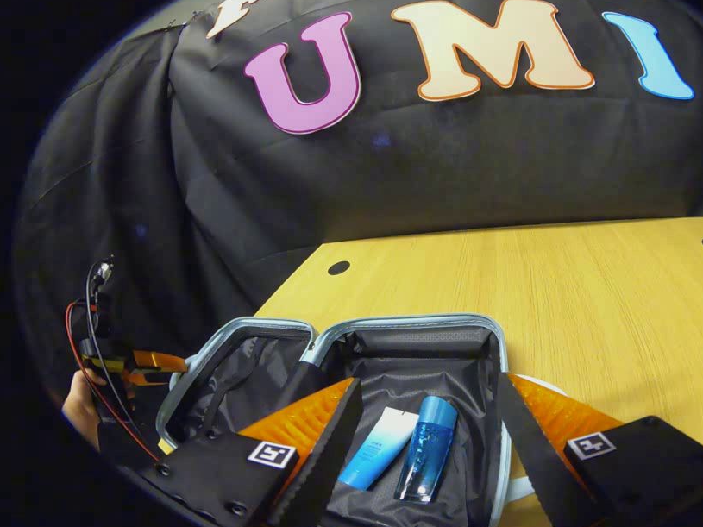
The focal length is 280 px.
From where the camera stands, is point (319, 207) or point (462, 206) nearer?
point (462, 206)

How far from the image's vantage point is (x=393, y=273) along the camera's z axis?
56.5 cm

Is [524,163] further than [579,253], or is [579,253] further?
[524,163]

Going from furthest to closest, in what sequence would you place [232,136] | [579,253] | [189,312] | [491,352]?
[189,312] > [232,136] > [579,253] > [491,352]

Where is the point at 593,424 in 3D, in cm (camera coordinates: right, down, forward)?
(8.7, 7.5, 5.9)

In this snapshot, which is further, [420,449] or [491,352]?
[491,352]

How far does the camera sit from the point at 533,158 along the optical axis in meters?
0.433

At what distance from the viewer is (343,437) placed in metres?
0.107

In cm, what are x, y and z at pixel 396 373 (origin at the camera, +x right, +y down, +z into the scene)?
(5.2, 16.2, 33.3)

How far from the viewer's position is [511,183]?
1.597ft

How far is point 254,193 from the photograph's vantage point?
2.402 ft

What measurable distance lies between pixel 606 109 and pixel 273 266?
102.3 centimetres

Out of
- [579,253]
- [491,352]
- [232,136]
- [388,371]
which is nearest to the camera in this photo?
[491,352]

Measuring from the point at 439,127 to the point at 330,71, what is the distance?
28.0 cm

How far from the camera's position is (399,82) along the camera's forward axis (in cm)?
43.8

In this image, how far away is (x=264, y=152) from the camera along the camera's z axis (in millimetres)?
641

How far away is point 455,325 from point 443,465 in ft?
0.611

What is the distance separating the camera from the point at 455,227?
605 millimetres

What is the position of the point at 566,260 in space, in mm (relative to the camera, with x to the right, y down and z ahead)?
(393, -8, 400)

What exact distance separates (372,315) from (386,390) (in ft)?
0.600

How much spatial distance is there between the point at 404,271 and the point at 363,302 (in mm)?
115

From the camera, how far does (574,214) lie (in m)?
0.463

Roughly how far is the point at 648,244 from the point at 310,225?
825 millimetres
